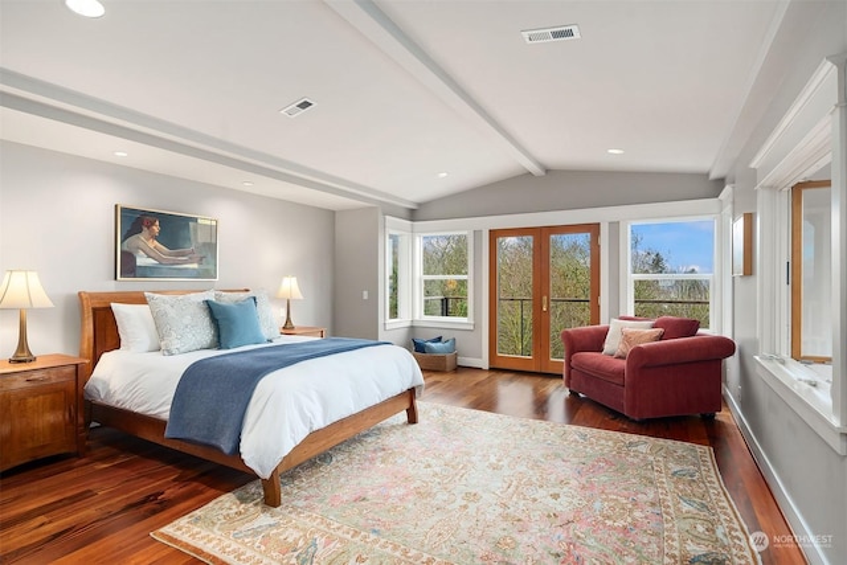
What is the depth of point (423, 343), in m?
6.32
